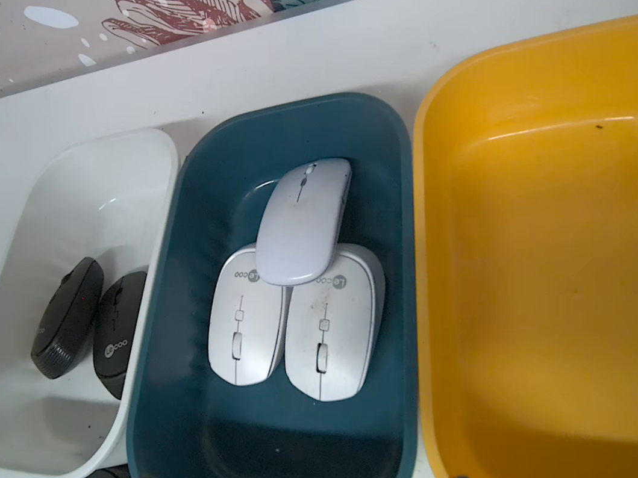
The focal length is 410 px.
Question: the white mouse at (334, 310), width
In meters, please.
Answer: 0.059 m

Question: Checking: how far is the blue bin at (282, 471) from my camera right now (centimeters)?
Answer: 25.8 cm

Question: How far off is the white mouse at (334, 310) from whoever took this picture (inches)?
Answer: 10.0 in

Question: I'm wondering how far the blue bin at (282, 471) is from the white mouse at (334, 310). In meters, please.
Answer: 0.102 m

